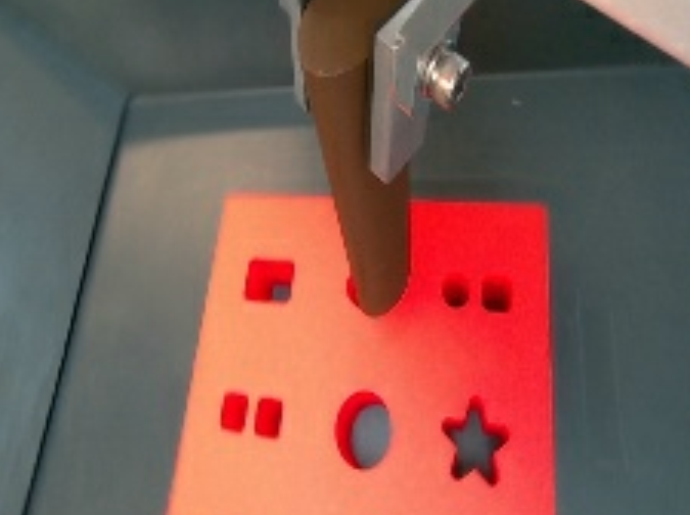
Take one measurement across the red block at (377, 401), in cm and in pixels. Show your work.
Physical span ≈ 22.9 cm
Endpoints: (188, 401), (550, 401)
Span in the image = 550 - 188 = 362 px
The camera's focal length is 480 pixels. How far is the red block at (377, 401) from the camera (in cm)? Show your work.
Depth = focal length × physical span / span in the image = 480 × 22.9 / 362 = 30.4 cm
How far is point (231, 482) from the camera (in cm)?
30.1
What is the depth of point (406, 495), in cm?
27.7
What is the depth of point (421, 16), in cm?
10.7
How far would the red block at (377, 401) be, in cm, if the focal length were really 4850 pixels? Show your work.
Depth = focal length × physical span / span in the image = 4850 × 22.9 / 362 = 306.8 cm
